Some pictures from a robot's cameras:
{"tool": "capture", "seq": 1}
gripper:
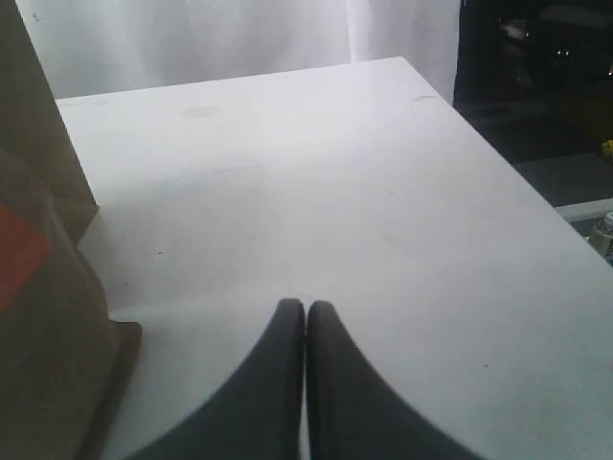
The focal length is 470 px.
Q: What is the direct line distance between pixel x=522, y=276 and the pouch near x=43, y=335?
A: They're about 306 mm apart.
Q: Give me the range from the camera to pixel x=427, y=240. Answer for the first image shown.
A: 389 mm or so.
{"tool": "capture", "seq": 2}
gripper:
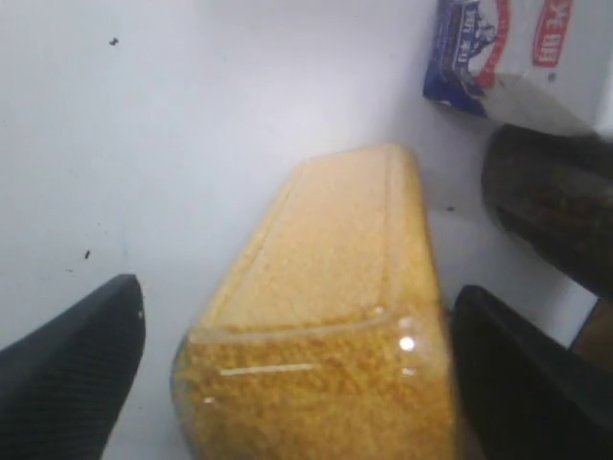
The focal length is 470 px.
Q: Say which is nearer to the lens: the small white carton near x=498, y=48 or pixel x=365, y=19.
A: The small white carton near x=498, y=48.
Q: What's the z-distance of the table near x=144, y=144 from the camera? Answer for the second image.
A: About 204 mm from the camera.
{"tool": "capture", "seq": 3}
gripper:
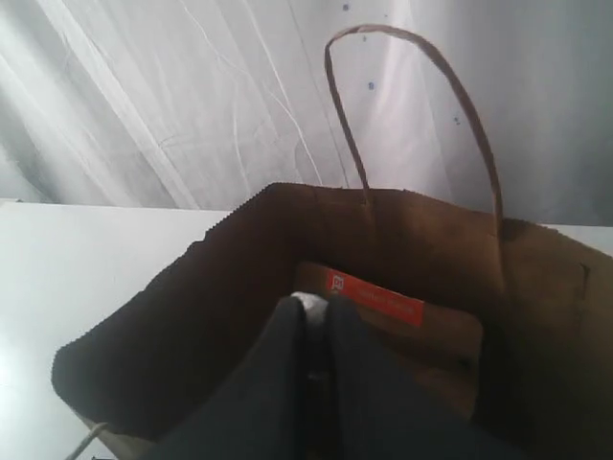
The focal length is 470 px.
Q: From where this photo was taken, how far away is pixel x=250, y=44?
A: Looks like 608 mm.
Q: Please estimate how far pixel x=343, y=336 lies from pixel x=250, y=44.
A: Somewhere around 570 mm.
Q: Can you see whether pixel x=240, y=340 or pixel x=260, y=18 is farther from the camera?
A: Pixel x=260, y=18 is deeper.
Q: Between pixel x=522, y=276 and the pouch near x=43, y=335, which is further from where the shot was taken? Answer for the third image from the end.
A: It would be pixel x=522, y=276.
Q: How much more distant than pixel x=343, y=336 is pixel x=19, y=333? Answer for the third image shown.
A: 515 mm farther.
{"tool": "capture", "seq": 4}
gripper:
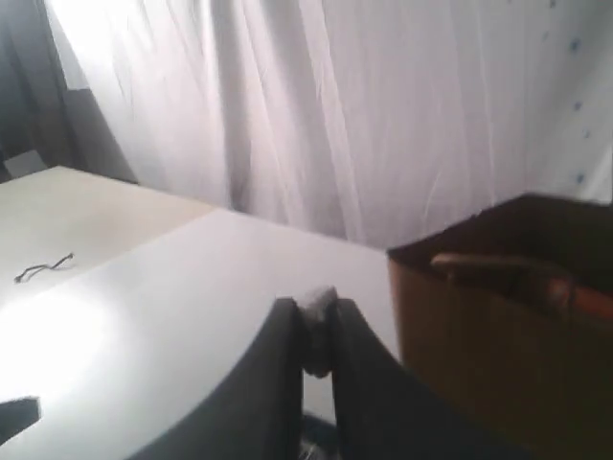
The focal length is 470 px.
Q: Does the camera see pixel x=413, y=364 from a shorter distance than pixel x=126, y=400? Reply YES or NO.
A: YES
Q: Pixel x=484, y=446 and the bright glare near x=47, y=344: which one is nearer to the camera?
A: Should be pixel x=484, y=446.
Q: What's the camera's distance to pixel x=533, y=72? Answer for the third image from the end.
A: I'd estimate 128 mm.
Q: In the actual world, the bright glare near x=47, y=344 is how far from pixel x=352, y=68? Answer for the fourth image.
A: Around 649 mm, point to point.
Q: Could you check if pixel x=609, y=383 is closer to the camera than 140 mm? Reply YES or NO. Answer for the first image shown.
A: NO
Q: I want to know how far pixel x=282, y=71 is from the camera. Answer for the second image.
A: Looks like 205 mm.
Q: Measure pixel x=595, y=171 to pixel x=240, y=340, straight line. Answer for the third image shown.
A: Looks like 483 mm.
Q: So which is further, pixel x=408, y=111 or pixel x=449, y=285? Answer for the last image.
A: Pixel x=408, y=111 is the farther one.
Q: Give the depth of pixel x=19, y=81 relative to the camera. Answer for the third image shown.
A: Somewhere near 838 mm.
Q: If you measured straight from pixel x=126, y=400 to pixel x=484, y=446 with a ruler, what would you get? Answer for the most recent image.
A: Close to 560 mm.
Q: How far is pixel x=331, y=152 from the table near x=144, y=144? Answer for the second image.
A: Close to 82 mm.
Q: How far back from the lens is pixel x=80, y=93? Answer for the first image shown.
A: I'd say 776 mm.
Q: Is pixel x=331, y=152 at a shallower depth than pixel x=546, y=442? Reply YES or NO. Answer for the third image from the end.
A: NO
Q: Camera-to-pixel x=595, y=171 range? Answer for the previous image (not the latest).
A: 563 mm or so.
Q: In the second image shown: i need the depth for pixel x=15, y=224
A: Estimated at 205 mm.
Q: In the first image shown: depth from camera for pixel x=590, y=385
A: Its depth is about 272 mm.
